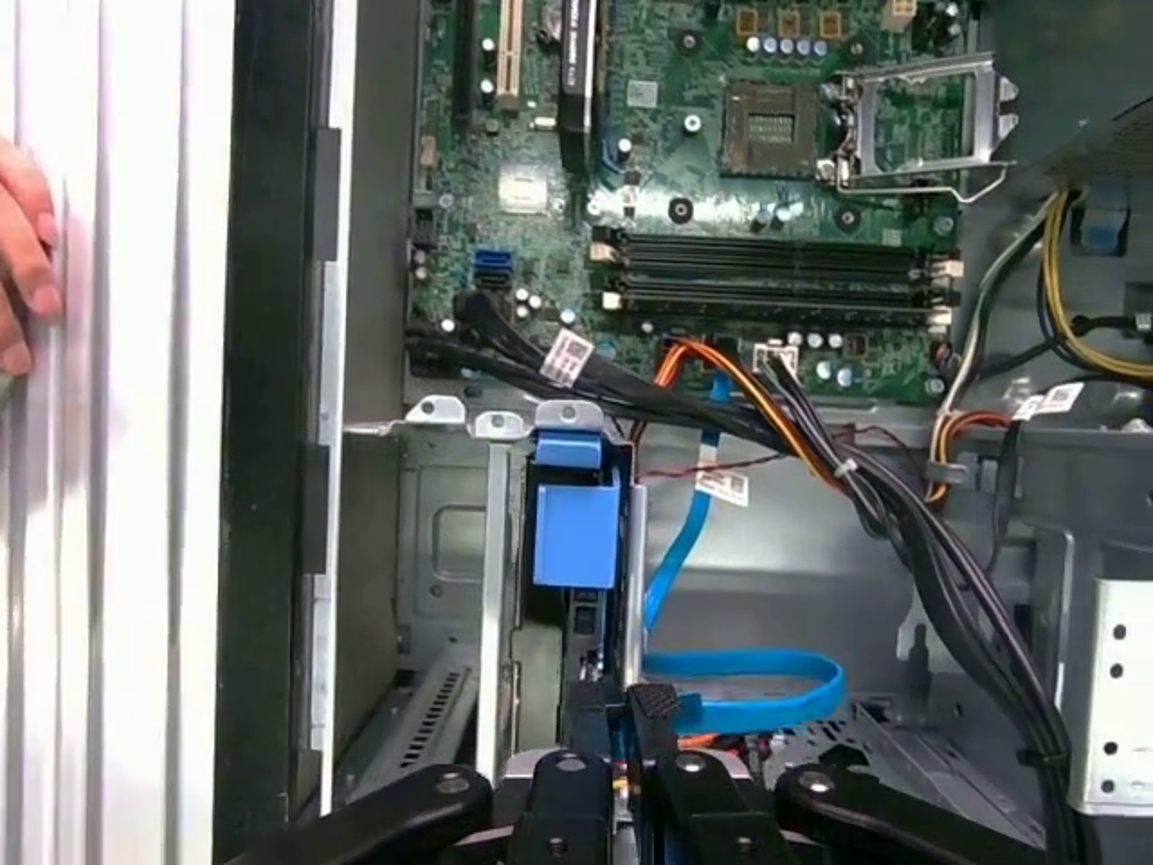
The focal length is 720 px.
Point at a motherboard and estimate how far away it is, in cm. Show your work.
Position in the image: (631, 175)
Opposite edges: (415, 173), (957, 205)
Size in pixels = √((957 − 415)² + (205 − 173)²) = 543 px
Actual size ≈ 24.5 cm
Depth = focal length × actual size ÷ size in pixels = 720 × 24.5 ÷ 543 = 32.5 cm
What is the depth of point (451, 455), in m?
0.34
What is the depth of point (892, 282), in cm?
31.3
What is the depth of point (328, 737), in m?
0.18
